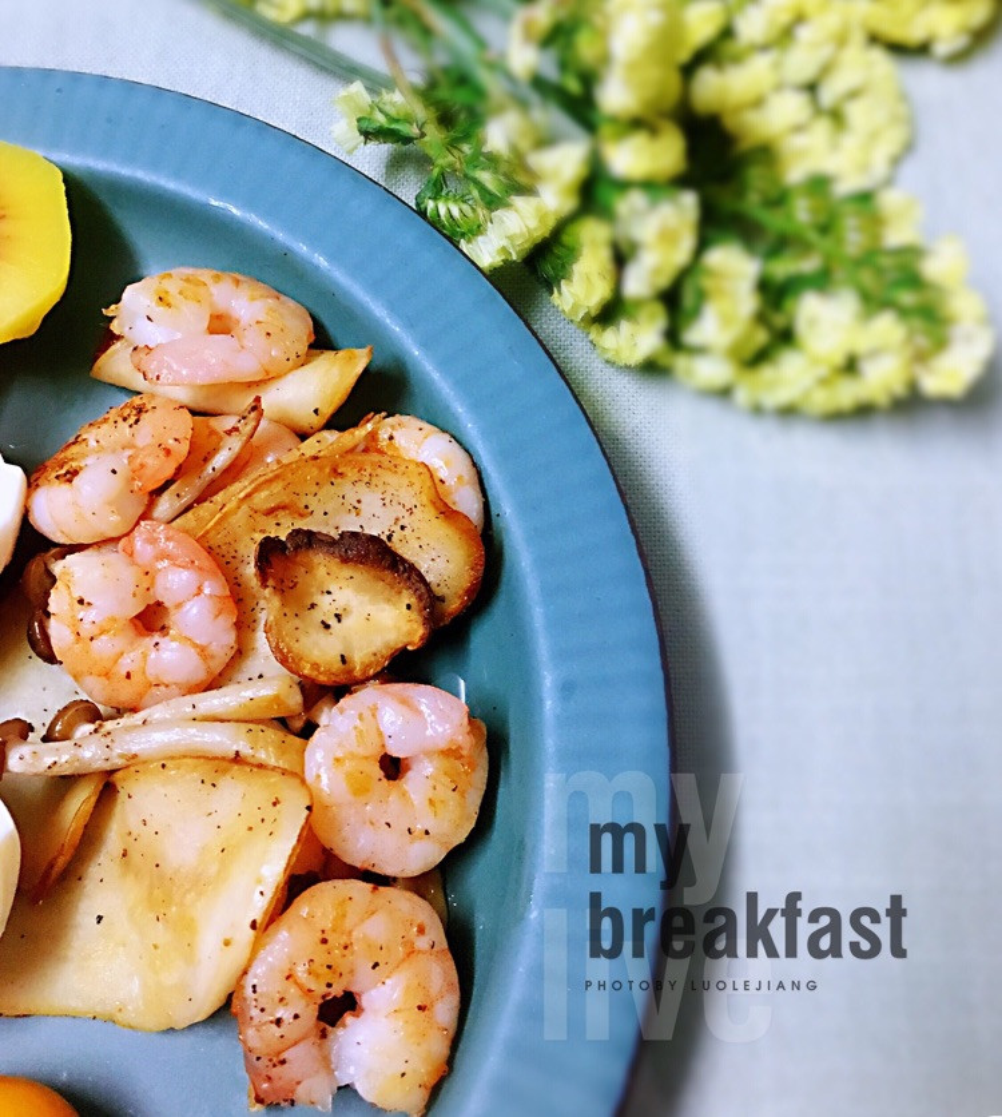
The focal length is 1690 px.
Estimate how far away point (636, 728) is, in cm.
30.7
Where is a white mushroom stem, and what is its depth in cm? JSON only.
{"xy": [156, 747], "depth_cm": 33.8}
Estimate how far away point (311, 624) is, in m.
0.335
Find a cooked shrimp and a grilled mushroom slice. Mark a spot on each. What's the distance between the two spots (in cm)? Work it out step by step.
Cooked shrimp: at (210, 329), depth ≈ 35.9 cm
Grilled mushroom slice: at (341, 604), depth ≈ 33.5 cm
Gap across the image ≈ 6.5 cm
Depth gap = 35.9 - 33.5 = 2.4 cm
Straight-line distance = sqrt(gap across the image^2 + depth gap^2) = sqrt(6.5^2 + 2.4^2) = 6.9 cm
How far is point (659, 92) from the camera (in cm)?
21.8
